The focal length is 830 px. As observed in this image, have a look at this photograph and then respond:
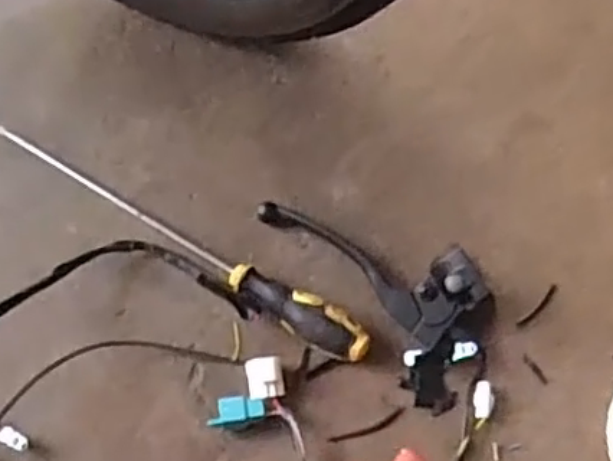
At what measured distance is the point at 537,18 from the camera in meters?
0.708

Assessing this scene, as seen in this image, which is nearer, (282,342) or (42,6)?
(282,342)

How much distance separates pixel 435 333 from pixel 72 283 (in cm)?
27.4

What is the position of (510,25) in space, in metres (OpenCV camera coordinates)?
(0.174, -0.176, 0.709)

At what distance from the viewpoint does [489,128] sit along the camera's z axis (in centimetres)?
67.4

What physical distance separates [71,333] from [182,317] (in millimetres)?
83

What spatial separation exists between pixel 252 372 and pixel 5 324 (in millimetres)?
194

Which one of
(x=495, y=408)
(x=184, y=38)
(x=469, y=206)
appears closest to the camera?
(x=495, y=408)

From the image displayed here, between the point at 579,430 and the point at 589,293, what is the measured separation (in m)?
0.103

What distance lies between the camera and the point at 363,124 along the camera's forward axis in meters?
0.679

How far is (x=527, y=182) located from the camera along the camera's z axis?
0.654m

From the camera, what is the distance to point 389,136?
0.675 metres

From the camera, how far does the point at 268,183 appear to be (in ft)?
2.141

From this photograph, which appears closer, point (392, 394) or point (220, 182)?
point (392, 394)

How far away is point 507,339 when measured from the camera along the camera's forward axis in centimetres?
60.6

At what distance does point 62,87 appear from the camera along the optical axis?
702 mm

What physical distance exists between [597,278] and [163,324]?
0.329 meters

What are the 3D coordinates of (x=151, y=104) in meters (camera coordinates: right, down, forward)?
(-0.130, -0.105, 0.692)

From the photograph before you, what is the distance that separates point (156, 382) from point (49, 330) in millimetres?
91

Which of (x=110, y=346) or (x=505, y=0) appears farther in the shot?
(x=505, y=0)

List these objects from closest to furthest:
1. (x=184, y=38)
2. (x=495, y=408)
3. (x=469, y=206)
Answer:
1. (x=495, y=408)
2. (x=469, y=206)
3. (x=184, y=38)

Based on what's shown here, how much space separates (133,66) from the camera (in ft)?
2.321

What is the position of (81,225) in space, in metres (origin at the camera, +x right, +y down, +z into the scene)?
(-0.177, -0.004, 0.647)
